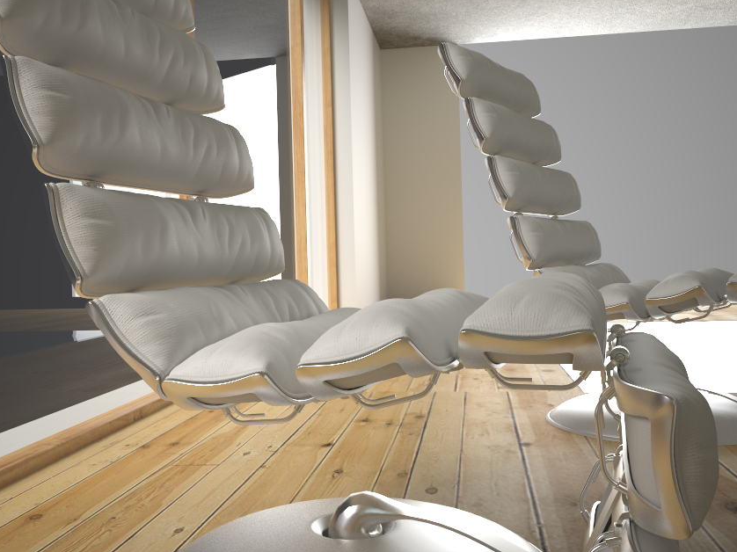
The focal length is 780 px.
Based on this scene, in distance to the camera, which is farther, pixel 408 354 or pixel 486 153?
pixel 486 153

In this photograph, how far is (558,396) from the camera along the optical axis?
2.34 m

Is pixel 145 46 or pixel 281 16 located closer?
pixel 145 46

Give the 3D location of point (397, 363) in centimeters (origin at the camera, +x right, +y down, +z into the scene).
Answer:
(3, 9, 77)

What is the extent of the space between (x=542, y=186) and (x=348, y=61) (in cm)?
367

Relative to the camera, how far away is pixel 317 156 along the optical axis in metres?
4.92

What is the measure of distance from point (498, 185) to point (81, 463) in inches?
44.9

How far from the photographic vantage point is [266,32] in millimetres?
3698

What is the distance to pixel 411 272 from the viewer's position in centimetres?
749

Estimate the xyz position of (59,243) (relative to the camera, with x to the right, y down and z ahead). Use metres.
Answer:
(-0.34, -0.04, 0.85)

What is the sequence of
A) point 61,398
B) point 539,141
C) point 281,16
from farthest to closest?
point 281,16 > point 539,141 > point 61,398

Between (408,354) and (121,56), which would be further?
(121,56)

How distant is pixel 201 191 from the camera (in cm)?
127

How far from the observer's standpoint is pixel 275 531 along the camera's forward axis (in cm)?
105

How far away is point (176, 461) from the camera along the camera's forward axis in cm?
167

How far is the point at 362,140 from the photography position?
600 cm

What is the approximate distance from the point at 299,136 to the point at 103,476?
3.08 meters

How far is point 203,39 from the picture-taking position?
2.79m

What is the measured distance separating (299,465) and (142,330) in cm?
86

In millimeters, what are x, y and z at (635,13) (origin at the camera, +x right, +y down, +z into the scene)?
(2267, -2232, 6615)

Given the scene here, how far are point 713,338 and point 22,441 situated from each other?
3181mm

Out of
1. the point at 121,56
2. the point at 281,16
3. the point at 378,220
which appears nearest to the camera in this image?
the point at 121,56

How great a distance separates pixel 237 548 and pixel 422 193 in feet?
21.6
